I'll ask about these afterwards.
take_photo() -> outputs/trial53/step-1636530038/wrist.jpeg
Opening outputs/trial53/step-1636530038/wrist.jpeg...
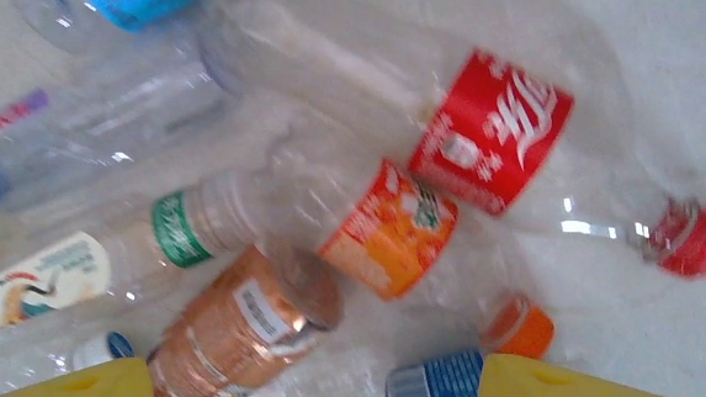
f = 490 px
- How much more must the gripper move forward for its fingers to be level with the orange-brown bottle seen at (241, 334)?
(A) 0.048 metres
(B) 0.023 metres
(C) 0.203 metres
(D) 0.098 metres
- D
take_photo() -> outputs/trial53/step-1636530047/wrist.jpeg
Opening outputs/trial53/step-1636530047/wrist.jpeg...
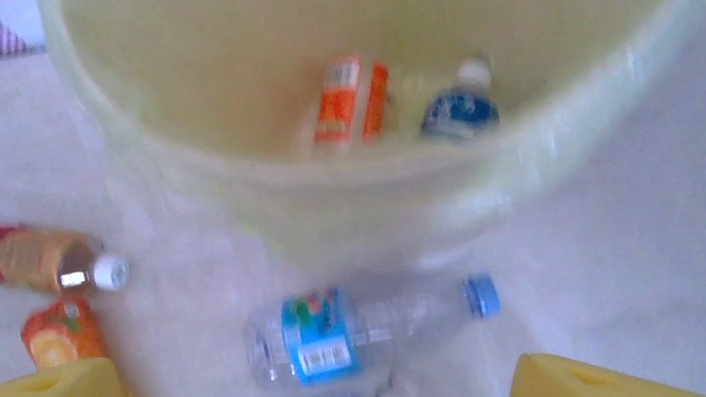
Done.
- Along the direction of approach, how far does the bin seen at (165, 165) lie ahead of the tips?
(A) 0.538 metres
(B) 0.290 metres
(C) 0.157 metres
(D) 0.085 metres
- D
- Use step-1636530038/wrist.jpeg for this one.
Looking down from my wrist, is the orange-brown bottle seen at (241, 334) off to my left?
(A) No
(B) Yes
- B
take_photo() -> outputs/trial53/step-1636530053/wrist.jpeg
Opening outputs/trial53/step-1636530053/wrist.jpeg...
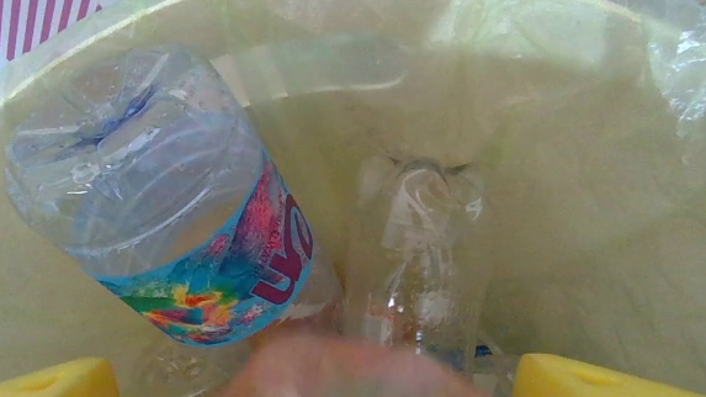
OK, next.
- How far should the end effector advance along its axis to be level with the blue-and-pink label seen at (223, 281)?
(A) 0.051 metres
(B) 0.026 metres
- A
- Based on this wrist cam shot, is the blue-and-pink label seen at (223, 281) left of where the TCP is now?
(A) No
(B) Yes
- B
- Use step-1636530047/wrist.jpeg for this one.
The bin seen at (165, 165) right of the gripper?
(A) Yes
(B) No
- B
